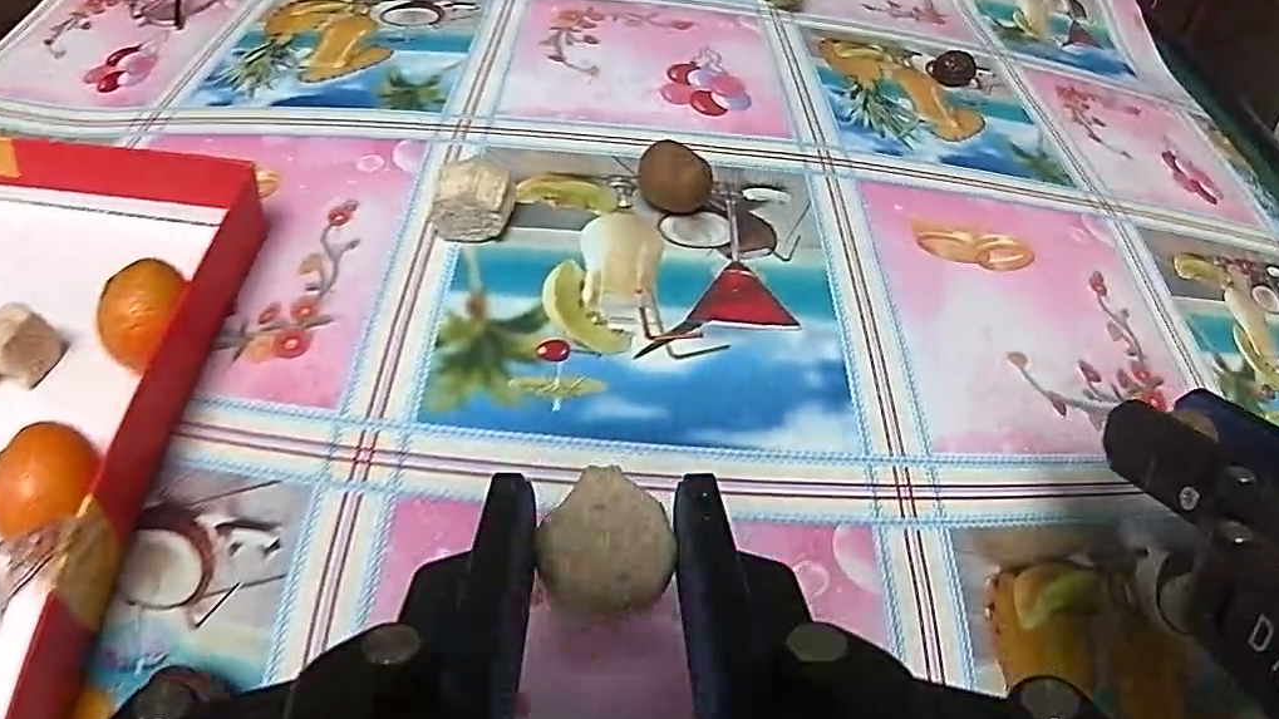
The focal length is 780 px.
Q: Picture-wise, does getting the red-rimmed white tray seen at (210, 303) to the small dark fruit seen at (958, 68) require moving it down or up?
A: up
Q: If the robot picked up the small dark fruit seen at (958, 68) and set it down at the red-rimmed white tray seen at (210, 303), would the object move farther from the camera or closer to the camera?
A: closer
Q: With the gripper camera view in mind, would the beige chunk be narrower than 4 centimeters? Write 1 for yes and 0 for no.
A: 1
